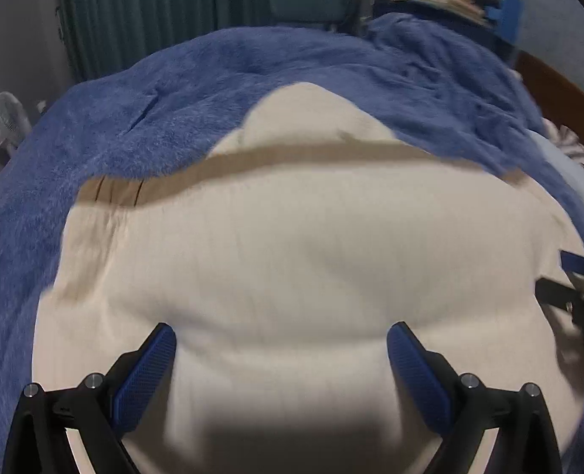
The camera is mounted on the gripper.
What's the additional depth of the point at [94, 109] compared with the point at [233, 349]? 295 millimetres
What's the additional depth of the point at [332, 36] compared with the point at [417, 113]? 133 millimetres
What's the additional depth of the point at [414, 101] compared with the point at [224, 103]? 98 millimetres
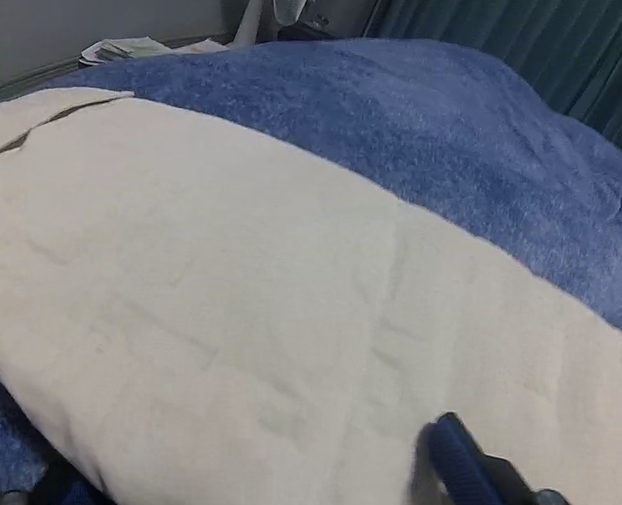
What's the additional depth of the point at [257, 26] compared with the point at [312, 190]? 1244 millimetres
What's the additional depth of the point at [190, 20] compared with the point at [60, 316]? 1171 millimetres
